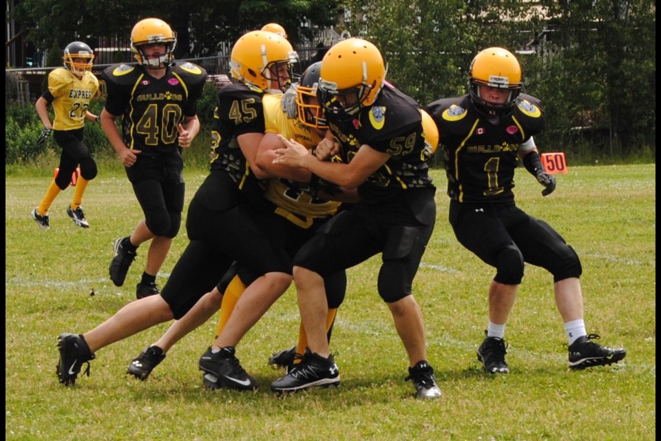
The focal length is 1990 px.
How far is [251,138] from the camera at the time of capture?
9150 millimetres

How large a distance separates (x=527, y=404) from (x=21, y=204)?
18.6 metres

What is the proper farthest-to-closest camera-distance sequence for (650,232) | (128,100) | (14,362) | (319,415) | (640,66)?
(640,66)
(650,232)
(128,100)
(14,362)
(319,415)

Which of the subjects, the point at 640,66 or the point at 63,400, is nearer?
the point at 63,400

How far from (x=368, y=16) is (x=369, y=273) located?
3592 cm

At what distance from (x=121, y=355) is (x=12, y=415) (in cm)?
202

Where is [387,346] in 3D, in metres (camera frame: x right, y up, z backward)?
(0.31, -0.69, -10.91)

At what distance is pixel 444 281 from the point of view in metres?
14.6

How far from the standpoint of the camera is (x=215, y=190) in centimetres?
948

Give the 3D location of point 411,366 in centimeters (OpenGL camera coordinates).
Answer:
(37, -66, -900)

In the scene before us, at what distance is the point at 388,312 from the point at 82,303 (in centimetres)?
212

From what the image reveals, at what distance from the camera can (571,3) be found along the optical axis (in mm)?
51033

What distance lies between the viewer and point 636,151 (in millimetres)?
49142

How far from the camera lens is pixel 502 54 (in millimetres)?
9852

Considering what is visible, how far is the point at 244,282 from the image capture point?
9.61 m

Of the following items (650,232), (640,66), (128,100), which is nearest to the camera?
(128,100)

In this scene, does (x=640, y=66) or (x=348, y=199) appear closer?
(x=348, y=199)

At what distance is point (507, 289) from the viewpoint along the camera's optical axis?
32.7 feet

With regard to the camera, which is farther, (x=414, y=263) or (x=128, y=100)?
(x=128, y=100)

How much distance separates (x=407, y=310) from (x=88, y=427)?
158 centimetres

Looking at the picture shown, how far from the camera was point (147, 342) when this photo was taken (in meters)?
11.1

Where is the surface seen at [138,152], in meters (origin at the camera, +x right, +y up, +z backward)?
(-1.29, 0.46, -13.35)

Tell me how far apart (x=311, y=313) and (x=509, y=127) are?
1615 millimetres
